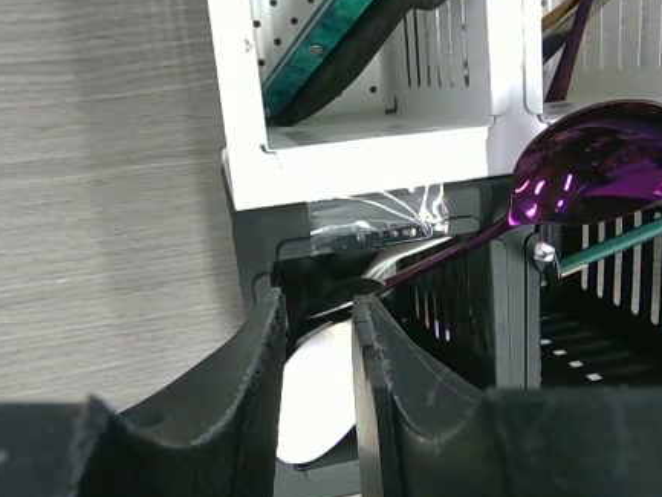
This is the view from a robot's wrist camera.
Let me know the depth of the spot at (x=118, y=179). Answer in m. Approx. 0.297 meters
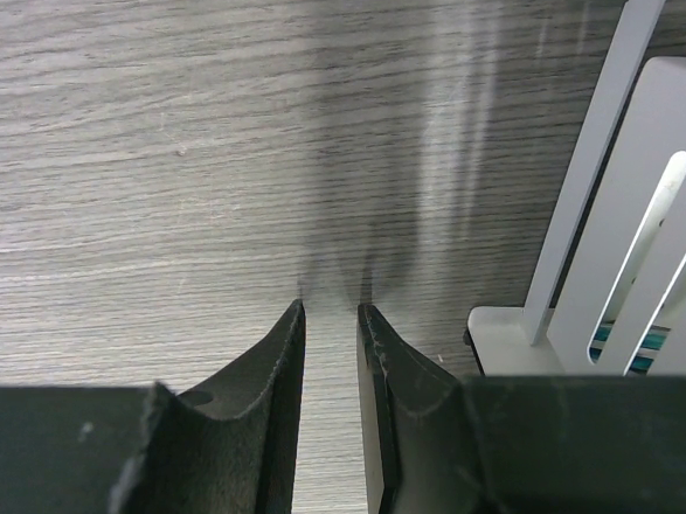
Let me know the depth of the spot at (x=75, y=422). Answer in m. Approx. 0.032 meters
